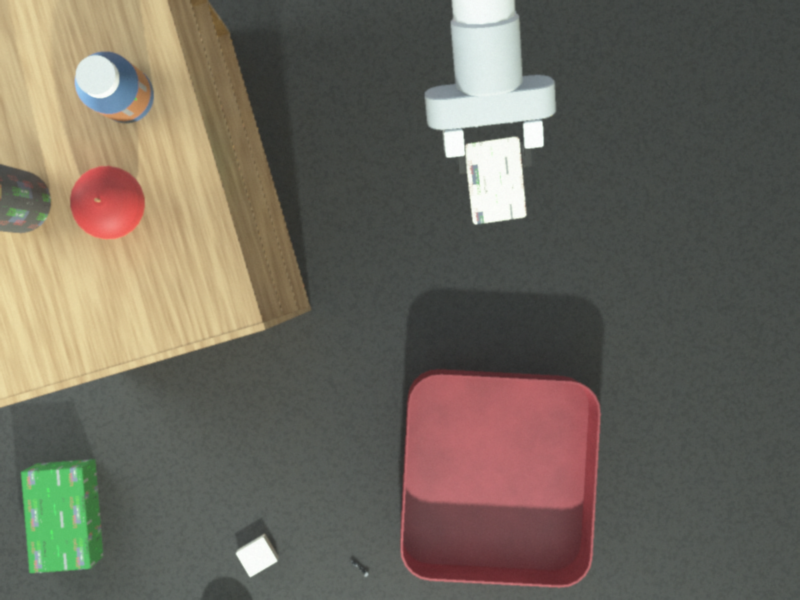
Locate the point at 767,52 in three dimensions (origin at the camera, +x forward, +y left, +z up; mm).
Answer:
(1522, -475, 320)

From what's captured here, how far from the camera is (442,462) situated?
1531 millimetres

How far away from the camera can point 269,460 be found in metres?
1.533

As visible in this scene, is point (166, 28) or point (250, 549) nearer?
point (166, 28)

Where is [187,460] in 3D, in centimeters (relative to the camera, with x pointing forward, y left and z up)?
(153.3, 27.7, -20.9)

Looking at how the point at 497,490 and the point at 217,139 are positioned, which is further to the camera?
the point at 497,490

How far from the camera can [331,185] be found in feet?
5.004

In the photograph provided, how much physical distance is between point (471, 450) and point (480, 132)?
413mm

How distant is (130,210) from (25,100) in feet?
0.474

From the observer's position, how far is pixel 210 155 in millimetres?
996

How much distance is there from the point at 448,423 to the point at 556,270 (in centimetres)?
24.3

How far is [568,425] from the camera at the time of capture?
1.530 meters

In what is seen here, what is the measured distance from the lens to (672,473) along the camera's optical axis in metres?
1.534

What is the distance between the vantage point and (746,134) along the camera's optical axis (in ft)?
5.001

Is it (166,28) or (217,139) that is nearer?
(166,28)

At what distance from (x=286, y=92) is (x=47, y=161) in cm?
56.8

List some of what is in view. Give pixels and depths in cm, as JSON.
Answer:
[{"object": "bottle", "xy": [114, 87], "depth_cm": 90.3}, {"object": "card", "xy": [495, 180], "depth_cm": 118.0}]

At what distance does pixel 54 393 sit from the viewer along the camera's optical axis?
153.1cm
